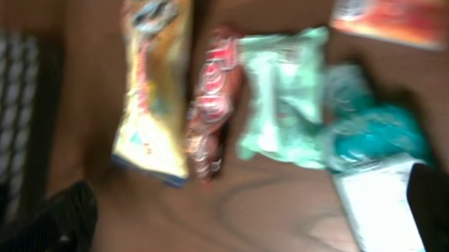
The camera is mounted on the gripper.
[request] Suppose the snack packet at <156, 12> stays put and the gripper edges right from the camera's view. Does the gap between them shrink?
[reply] no
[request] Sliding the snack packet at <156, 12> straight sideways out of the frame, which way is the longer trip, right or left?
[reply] right
